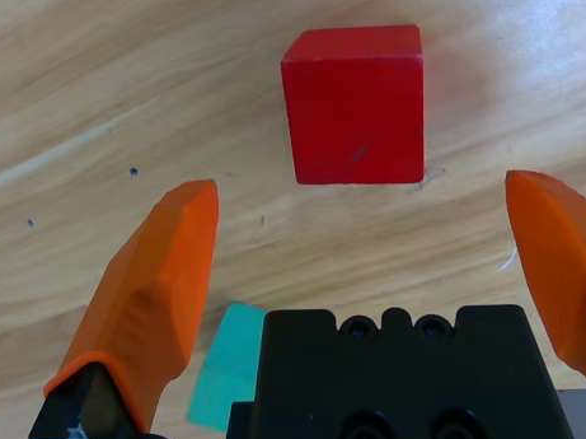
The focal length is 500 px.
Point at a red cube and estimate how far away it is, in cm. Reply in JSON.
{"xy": [351, 79], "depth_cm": 13.9}
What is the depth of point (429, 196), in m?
0.20
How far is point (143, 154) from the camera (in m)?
0.21
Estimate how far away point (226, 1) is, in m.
0.17
